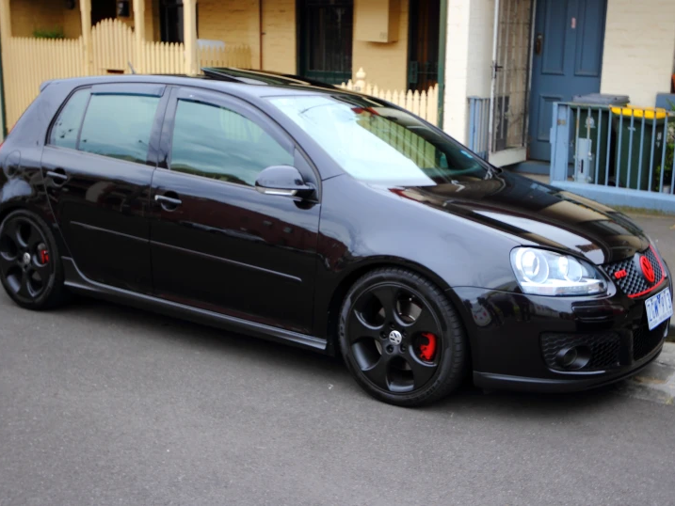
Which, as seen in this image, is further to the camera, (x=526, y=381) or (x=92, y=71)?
(x=92, y=71)

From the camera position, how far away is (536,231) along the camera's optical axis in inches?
169

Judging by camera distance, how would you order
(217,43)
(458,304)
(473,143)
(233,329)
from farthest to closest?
(217,43)
(473,143)
(233,329)
(458,304)

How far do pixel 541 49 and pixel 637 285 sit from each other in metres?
7.38

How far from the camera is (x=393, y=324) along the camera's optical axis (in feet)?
14.4

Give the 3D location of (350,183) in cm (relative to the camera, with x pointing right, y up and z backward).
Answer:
(7, 37, -457)

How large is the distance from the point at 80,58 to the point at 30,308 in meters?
8.94

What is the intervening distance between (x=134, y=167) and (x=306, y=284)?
1.43 m

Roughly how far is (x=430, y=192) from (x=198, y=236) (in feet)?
4.47

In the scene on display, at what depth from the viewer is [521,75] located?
1116 centimetres

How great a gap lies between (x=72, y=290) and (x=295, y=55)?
8396mm

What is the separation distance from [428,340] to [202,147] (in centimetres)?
179

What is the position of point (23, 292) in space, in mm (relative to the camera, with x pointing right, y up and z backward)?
(-2194, -273, -5990)

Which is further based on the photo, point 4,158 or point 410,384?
point 4,158

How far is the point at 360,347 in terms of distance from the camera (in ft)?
14.9

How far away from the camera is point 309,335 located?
4714mm

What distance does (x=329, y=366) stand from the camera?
5.10 metres

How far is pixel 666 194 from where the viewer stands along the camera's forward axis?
29.4 ft

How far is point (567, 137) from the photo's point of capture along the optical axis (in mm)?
9607

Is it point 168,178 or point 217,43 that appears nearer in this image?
point 168,178

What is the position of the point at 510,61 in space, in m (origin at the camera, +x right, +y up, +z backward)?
(2.18, 2.42, -10.88)

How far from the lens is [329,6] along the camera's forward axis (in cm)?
1309

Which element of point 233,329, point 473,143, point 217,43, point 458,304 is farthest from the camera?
point 217,43
